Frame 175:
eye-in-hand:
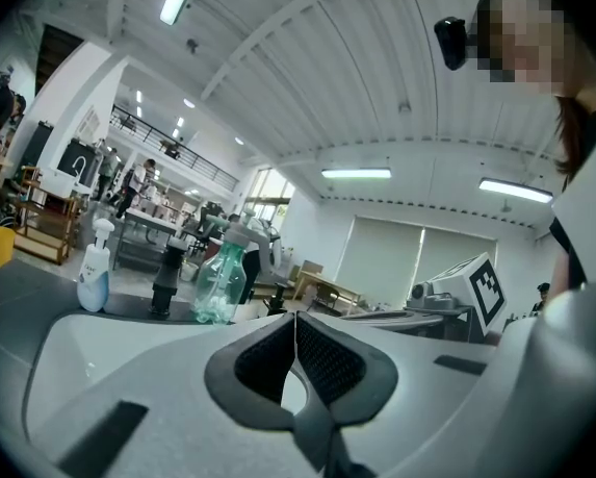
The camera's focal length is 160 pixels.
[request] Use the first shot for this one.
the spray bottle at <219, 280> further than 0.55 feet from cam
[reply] yes
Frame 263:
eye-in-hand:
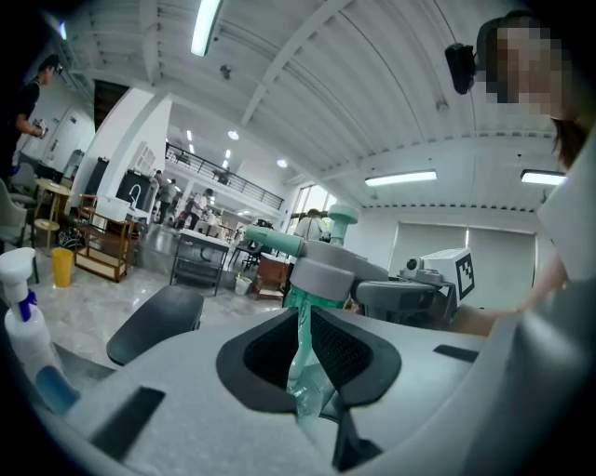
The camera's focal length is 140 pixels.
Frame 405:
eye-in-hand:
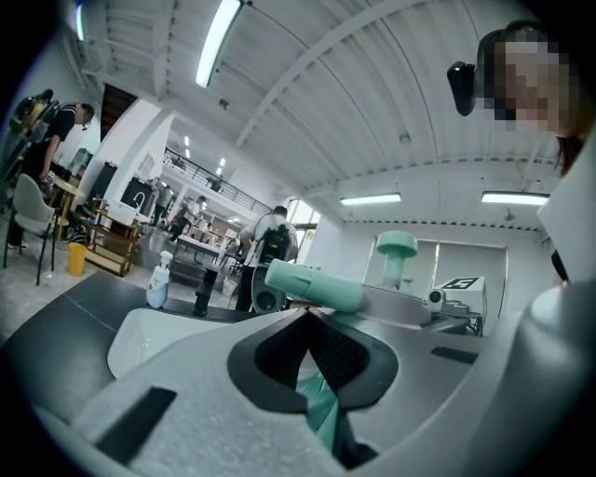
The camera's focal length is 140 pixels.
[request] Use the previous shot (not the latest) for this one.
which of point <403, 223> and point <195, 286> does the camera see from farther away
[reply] point <403, 223>
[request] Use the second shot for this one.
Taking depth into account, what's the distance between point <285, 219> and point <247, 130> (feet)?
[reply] around 10.5 feet
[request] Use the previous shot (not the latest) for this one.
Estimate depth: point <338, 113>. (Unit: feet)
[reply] around 4.9 feet
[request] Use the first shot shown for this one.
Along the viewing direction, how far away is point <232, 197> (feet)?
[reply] around 15.5 feet
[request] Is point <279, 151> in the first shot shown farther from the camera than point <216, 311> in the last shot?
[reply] yes
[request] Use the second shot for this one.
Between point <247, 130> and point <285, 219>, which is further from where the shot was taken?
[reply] point <285, 219>
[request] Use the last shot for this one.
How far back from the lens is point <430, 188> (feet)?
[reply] around 6.1 feet
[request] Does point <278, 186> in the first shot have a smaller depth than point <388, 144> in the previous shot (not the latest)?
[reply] no
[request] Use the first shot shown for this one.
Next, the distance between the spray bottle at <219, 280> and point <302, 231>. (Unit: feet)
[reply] around 14.6 feet
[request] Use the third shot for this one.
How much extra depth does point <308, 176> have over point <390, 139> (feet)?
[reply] around 5.0 feet
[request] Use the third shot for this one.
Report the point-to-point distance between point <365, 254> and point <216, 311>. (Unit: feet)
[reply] around 13.3 feet
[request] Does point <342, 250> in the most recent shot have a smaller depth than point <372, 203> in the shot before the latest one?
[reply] no
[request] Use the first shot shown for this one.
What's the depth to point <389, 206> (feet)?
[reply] around 11.6 feet
